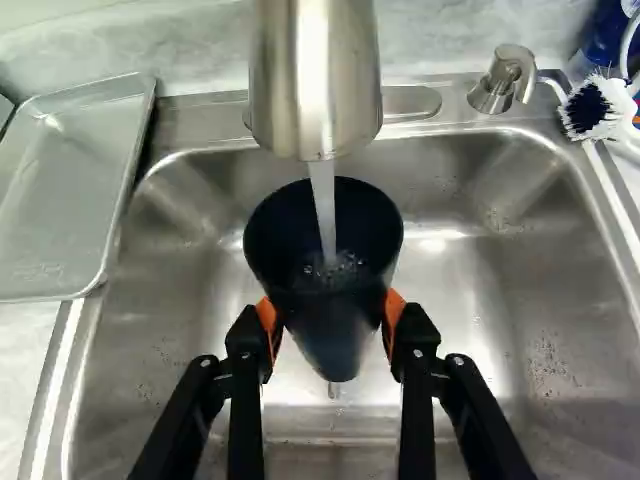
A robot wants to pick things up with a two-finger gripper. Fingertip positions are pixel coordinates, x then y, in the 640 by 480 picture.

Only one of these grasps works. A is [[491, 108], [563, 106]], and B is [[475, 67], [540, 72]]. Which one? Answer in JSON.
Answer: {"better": "B", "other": "off_balance"}

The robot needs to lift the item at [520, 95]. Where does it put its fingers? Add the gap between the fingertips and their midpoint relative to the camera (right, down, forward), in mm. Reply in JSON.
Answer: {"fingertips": [[477, 75], [543, 67]], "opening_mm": 78, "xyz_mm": [206, -204, 263]}

